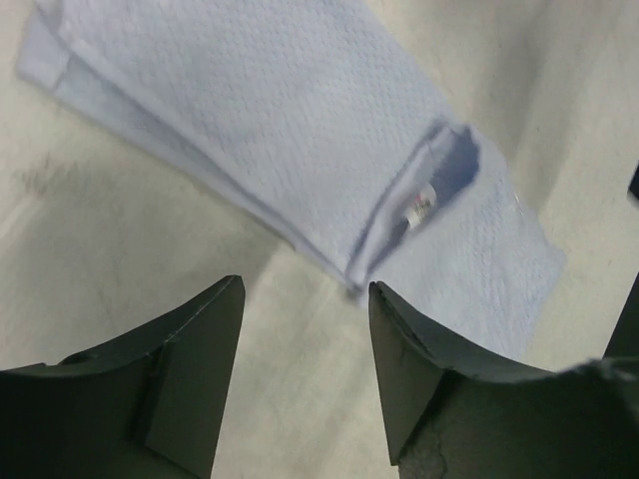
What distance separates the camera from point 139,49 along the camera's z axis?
0.159 meters

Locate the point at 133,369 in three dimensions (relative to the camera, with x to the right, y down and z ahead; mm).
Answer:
(-31, 21, 66)

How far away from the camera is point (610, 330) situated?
37.4 cm

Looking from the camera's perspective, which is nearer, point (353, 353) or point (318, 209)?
point (318, 209)

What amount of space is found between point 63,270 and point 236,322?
7.4 centimetres

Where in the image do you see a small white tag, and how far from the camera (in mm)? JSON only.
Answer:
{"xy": [422, 206], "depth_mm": 241}

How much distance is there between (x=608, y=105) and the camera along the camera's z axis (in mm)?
334

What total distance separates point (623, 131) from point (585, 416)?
41.9cm

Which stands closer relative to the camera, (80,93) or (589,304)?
(80,93)

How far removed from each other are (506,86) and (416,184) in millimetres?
107

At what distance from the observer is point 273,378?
0.203 meters

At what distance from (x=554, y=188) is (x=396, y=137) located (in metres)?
0.165

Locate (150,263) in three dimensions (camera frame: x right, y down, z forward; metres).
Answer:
(-0.072, 0.009, 0.169)

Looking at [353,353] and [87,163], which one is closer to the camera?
[87,163]

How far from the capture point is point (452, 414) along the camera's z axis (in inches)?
2.33

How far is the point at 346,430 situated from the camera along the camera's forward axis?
23.0cm

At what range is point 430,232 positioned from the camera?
24.6cm

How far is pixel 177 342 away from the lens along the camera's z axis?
86 mm
